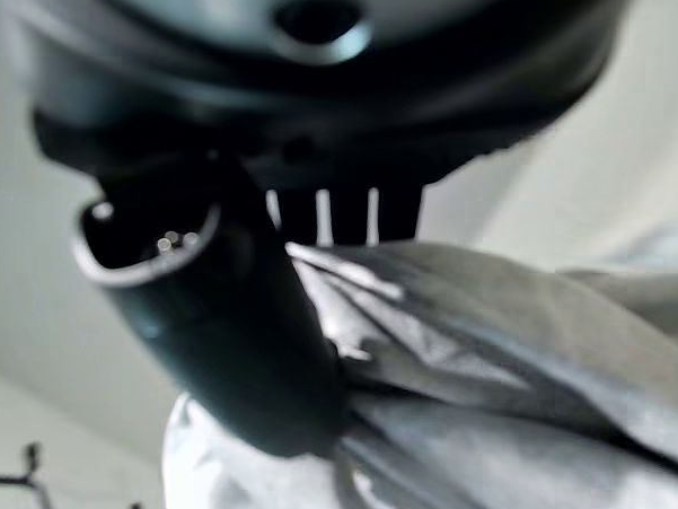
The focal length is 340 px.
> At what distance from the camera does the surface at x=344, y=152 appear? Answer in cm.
6.6 cm
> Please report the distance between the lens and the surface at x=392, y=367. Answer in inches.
3.5 in
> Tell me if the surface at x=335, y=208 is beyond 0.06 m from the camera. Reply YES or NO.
YES
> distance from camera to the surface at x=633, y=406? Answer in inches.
3.0 in
